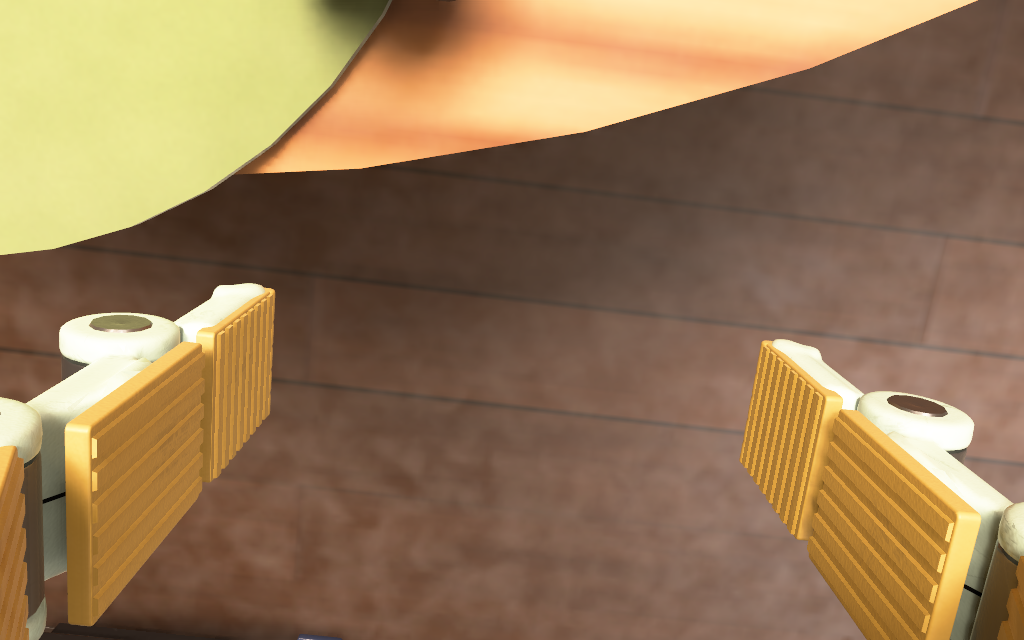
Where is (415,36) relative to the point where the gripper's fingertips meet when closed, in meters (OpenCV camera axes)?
(-0.032, -0.112, 0.089)

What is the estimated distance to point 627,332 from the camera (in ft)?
3.562

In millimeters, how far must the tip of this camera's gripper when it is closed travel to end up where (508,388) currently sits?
906

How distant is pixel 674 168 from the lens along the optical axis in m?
1.036

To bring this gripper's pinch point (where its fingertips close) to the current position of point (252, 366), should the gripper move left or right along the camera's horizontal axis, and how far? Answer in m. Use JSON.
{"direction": "left", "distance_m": 0.059}

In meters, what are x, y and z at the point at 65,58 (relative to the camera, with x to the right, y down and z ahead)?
(-0.143, -0.084, 0.280)

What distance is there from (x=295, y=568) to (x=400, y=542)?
0.478ft

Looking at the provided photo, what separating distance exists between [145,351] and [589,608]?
110.5 cm

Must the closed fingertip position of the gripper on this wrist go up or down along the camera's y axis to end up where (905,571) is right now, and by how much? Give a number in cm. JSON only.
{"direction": "down", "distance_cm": 2.1}

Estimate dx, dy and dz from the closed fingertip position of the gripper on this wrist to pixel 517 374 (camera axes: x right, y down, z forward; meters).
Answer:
(0.006, 0.050, 0.899)

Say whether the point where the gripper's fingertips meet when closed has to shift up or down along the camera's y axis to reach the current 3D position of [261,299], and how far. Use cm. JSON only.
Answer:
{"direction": "up", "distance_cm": 2.3}

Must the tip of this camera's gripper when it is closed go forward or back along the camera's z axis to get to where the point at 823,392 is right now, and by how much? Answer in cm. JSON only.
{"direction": "back", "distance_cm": 2.2}

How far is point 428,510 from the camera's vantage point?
3.752 feet

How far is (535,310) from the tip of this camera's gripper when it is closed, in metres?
0.880

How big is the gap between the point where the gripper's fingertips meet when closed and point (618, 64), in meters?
0.143

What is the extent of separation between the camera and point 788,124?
1025mm

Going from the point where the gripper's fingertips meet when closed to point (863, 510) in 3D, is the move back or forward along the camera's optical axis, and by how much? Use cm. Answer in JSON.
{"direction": "back", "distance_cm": 4.6}

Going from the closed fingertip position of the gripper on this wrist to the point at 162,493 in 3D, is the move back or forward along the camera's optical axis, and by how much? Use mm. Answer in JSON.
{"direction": "back", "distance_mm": 48}

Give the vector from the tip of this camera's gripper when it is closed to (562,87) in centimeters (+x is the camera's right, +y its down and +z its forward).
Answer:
(1.6, -9.6, 9.3)

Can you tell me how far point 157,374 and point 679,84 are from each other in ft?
0.684
